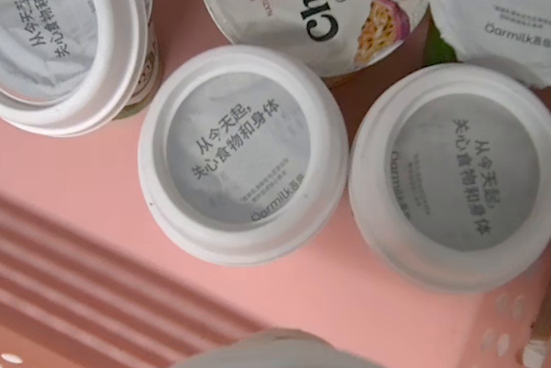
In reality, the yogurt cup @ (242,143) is 68 millimetres wide.
